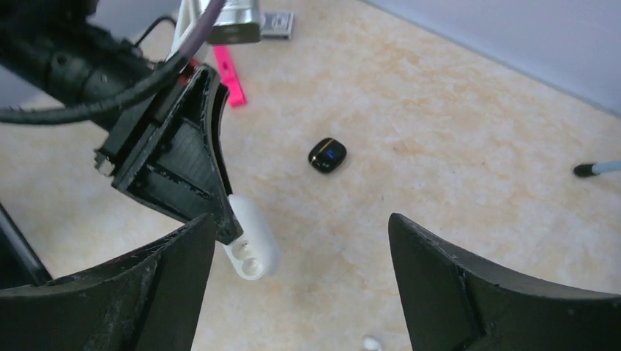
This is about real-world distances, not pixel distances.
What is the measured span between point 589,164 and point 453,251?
1.509ft

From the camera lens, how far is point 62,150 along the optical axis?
498 mm

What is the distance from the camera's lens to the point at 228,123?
0.508 metres

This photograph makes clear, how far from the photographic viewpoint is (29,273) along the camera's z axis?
39.9cm

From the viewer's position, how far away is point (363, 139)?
48.2 cm

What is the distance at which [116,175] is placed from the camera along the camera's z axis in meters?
0.200

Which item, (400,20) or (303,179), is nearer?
(303,179)

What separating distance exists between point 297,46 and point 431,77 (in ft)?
0.815

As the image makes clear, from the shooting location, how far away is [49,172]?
47.8 cm

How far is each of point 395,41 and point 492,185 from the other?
1.047 feet

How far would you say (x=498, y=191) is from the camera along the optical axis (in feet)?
1.412

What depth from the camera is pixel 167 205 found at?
8.43 inches

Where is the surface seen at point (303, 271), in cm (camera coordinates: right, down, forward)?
(-0.9, 11.6, 39.0)

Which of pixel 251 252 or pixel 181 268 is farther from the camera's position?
pixel 251 252

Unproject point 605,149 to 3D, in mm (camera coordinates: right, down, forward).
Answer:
(430, -41, 455)

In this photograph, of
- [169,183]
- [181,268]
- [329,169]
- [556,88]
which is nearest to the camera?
[181,268]

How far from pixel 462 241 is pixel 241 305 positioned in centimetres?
28.4

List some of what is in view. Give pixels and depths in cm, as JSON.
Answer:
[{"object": "case", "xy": [253, 242], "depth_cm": 22.2}]
